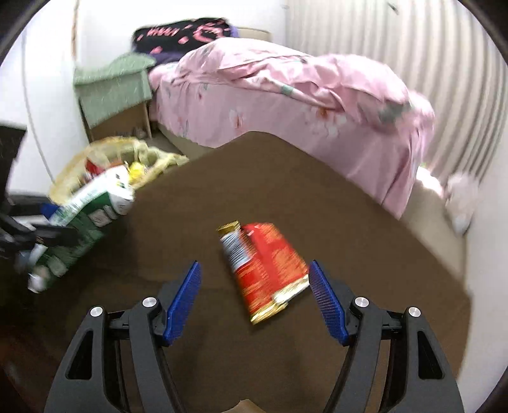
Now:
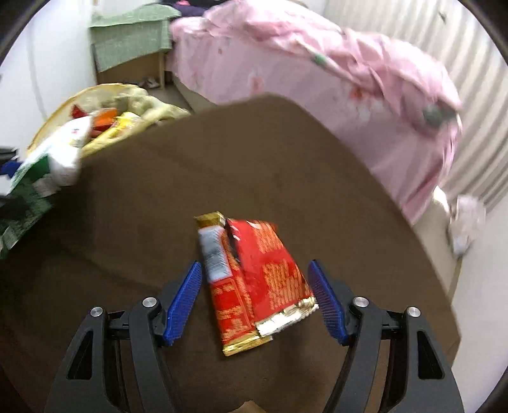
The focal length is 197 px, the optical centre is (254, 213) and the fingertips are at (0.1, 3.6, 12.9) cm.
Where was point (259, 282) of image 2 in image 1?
[270, 263]
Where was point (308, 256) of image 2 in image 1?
[308, 257]
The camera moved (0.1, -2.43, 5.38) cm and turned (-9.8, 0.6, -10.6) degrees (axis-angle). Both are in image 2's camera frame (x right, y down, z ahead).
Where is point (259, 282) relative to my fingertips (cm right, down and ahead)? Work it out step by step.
Match in image 1: (270, 263)
Lens distortion: small
Without the rotation = (270, 263) rotated by (9.8, -0.6, 10.6) degrees = (261, 230)
Disparity in y = 230 - 282 = -52 px
Pixels from centre = 230 - 213 = 17 px
Depth = (focal length · move down - pixels from centre · move ahead) / disparity = (197 · (-2.43) - 17 · 5.38) / (-52) = (-478.71 - 91.46) / (-52) = -570.17 / (-52) = 11.0 cm
Right of the camera = (x - centre x) · depth / focal length = (259 - 254) · 11.0 / 197 = 0.3 cm
Down from the camera = (y - centre y) · depth / focal length = (282 - 213) · 11.0 / 197 = 3.9 cm
From the fingertips = (right, down, depth) - fingertips = (0.3, 3.9, 11.0) - (0.1, 3.6, 12.9) = (0.2, 0.3, -1.9) cm
Is that point where the fingertips would close? yes
